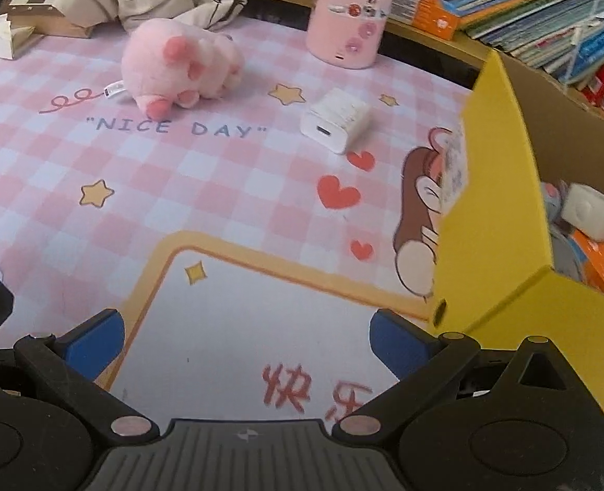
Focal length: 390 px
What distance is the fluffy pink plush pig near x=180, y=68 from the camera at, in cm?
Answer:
26.8 cm
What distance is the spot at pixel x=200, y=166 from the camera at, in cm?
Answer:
28.4 cm
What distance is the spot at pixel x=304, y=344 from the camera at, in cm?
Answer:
22.5 cm
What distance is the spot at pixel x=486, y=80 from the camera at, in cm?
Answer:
26.4 cm
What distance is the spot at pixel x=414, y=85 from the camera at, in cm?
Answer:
42.3 cm
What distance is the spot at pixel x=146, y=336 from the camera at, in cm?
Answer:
20.6 cm
